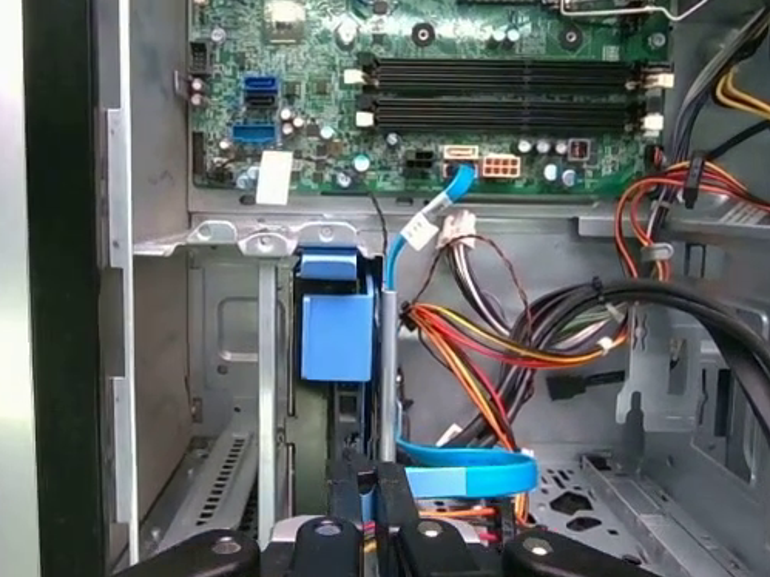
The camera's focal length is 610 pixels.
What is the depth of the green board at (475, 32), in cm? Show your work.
Actual size ~ 24.5 cm
Edges: (190, 28), (665, 35)
Apparent size = sqrt((665 - 190)**2 + (35 - 28)**2) = 475 px
Depth = focal length * actual size / apparent size = 610 * 24.5 / 475 = 31.5 cm
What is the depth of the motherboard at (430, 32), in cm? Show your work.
Actual size ~ 24.6 cm
Edges: (191, 30), (668, 35)
Apparent size = sqrt((668 - 191)**2 + (35 - 30)**2) = 477 px
Depth = focal length * actual size / apparent size = 610 * 24.6 / 477 = 31.5 cm
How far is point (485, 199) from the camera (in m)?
0.331
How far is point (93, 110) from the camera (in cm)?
16.6
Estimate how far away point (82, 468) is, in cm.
17.4
